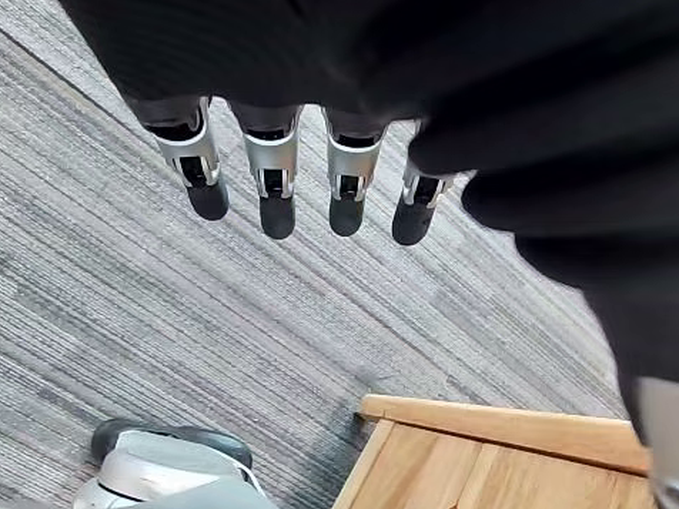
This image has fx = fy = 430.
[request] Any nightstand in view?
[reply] yes
